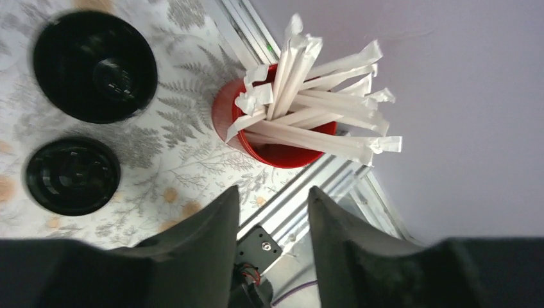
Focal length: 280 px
- forward reach from the jaw tips to the open black cup at (x=95, y=68): 18.1 centimetres
- the loose lid at (x=72, y=175) left-right relation to gripper: left
- the open black cup at (x=95, y=68) left-right offset relative to the gripper: 19.3 centimetres to the left
